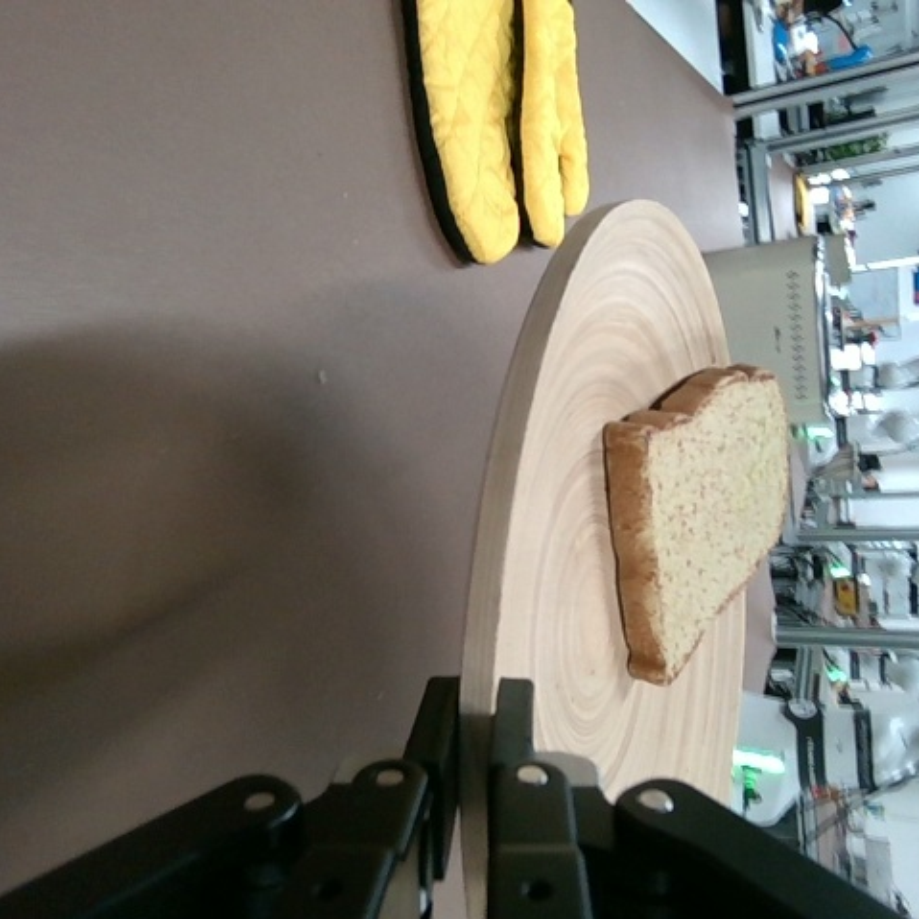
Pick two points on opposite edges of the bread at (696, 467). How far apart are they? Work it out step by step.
Actual size ≈ 9.5 cm
Edge pixels: (690, 376), (709, 631)
Size in pixels = √((709 - 690)² + (631 - 376)²) = 256 px
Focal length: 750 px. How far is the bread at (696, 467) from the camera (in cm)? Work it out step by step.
Depth = focal length × actual size / size in pixels = 750 × 9.5 / 256 = 27.8 cm
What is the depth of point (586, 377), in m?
0.21
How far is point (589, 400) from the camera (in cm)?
21.6
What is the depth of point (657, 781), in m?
0.12
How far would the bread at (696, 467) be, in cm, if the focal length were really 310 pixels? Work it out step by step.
Depth = focal length × actual size / size in pixels = 310 × 9.5 / 256 = 11.5 cm
